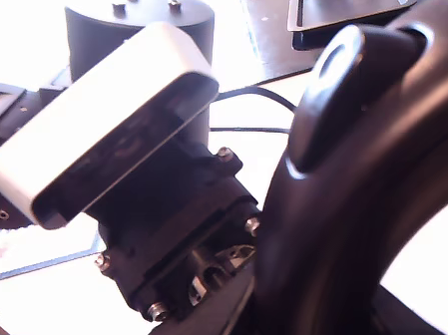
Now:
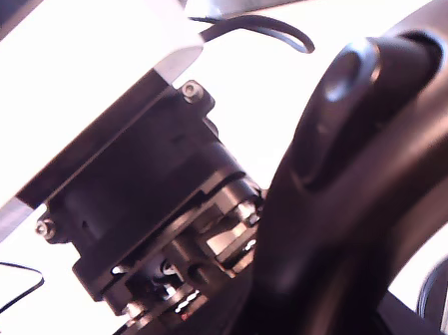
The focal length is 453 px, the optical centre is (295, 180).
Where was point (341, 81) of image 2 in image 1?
moved
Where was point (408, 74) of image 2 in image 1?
moved
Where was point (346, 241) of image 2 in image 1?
moved
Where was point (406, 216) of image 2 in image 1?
moved
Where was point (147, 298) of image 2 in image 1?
moved
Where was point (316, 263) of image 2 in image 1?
moved
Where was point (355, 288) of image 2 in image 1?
on the gripper
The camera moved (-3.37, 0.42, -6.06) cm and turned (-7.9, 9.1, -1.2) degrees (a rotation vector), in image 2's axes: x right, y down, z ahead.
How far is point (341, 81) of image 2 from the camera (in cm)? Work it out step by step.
Same point in image 1: it moved, so can't triangulate
Estimated depth ≈ 7.9 cm
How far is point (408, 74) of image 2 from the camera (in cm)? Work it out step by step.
Same point in image 1: it moved, so can't triangulate
Estimated depth ≈ 7.6 cm
